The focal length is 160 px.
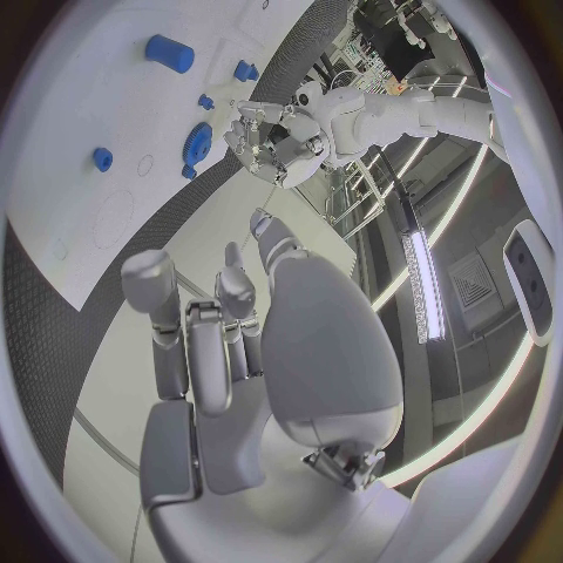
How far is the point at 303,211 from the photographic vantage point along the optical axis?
138.3 cm

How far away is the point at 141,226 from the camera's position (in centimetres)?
20.4

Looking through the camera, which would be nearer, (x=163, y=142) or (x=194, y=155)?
(x=163, y=142)

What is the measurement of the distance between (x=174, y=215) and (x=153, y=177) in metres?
0.18

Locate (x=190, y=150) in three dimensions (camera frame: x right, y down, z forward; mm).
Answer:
(-130, -159, 190)

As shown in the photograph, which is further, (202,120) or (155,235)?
(155,235)

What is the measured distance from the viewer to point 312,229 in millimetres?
1438

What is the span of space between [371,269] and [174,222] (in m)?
3.10

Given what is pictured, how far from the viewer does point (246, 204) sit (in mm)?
1245

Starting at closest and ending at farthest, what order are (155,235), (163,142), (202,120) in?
(163,142) → (202,120) → (155,235)

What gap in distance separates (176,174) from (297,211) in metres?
1.27

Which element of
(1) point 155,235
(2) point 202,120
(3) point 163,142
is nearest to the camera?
(3) point 163,142

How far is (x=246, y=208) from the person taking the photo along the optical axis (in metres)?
1.25

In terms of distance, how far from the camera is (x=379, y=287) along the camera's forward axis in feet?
7.84

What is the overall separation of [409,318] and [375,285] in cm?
79.8

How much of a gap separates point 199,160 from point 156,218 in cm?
12.5

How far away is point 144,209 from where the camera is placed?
0.18 meters

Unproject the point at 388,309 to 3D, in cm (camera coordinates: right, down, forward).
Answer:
(179.6, 35.1, 215.7)

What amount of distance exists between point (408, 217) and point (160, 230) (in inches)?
35.48

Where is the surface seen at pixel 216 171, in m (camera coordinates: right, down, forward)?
(-0.172, -0.254, 0.400)

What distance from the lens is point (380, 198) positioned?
1.20m

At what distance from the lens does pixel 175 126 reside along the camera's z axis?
0.14 meters
